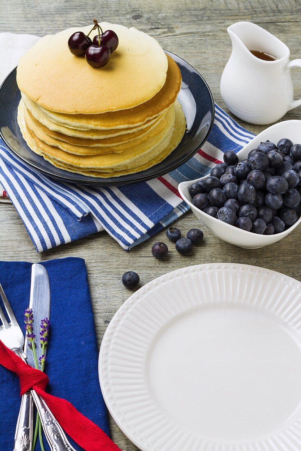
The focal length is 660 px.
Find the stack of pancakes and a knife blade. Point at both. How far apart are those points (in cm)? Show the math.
Stack of pancakes: pixel (100, 105), depth ≈ 66.4 cm
Knife blade: pixel (38, 306), depth ≈ 62.3 cm
Gap across the image ≈ 20.5 cm
Depth gap = 66.4 - 62.3 = 4.1 cm
Total distance = sqrt(gap across the image^2 + depth gap^2) = sqrt(20.5^2 + 4.1^2) = 20.9 cm
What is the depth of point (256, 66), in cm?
74.8
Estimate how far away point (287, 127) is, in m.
0.683
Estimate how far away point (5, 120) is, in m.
0.749
